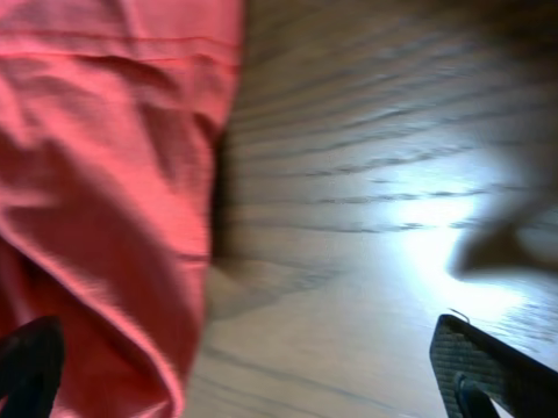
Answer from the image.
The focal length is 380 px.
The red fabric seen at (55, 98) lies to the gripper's left.
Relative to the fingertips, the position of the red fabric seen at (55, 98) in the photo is higher.
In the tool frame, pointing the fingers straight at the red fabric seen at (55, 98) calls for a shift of 0.060 m left and 0.054 m up.
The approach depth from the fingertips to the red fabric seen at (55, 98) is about 0.048 m.
